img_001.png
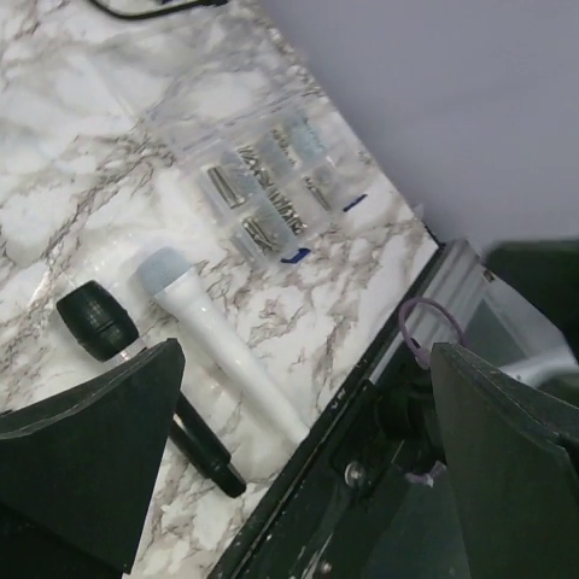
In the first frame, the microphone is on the left.
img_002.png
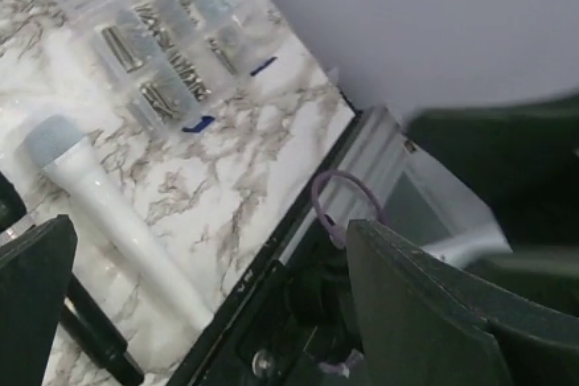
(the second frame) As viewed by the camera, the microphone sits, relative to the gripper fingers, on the left.
